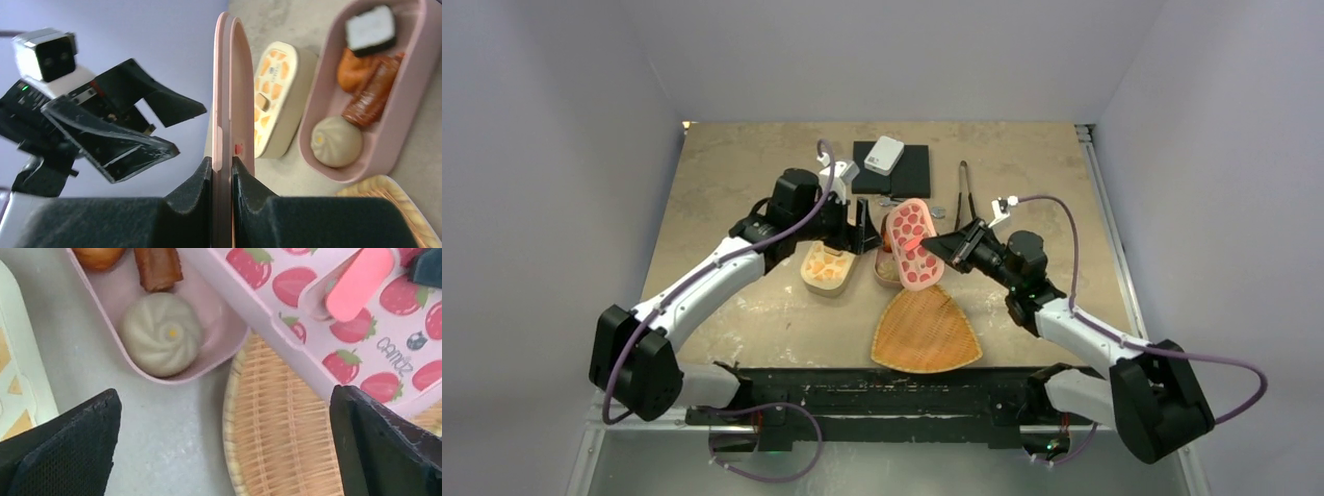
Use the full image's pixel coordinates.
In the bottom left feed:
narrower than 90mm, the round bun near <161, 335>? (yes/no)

yes

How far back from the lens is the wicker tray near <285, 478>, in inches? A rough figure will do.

14in

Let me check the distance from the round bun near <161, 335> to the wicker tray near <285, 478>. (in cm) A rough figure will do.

17cm

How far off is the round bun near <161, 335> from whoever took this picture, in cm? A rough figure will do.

28cm

